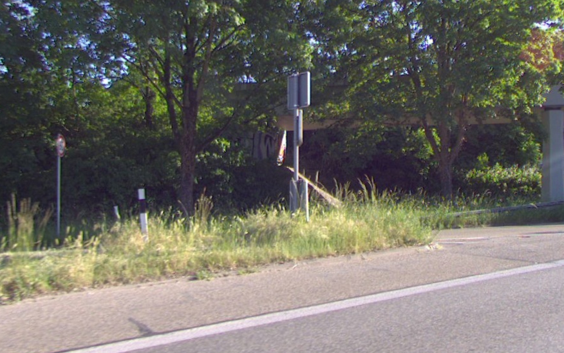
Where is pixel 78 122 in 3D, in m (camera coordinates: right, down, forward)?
(-8.10, -2.09, 25.29)

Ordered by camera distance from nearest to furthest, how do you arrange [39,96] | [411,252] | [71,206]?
[411,252]
[71,206]
[39,96]

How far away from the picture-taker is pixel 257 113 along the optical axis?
24.7 metres

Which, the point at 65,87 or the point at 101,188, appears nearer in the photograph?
the point at 101,188

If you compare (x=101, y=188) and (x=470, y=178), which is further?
(x=470, y=178)

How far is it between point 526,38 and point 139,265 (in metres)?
21.0

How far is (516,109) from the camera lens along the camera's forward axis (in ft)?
88.8

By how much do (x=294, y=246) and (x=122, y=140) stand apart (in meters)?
15.0

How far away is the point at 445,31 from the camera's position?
72.3 ft

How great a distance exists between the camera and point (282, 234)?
1093 cm

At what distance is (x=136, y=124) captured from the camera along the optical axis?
2854cm

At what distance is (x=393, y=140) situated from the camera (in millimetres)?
42030

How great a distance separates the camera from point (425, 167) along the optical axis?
4099 centimetres

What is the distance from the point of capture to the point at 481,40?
22.4m

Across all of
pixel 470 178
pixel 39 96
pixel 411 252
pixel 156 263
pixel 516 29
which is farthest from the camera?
pixel 470 178

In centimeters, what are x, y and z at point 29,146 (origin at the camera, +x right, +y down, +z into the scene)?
(-1022, -118, 2571)

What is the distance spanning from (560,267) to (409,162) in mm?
32162

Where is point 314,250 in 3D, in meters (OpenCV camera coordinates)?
(0.53, 1.18, 10.54)

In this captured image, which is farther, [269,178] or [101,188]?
[269,178]

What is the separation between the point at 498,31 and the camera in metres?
22.9

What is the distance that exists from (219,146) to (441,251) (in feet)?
59.8

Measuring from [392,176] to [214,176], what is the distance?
71.2 feet

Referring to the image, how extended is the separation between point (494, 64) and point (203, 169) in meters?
11.4
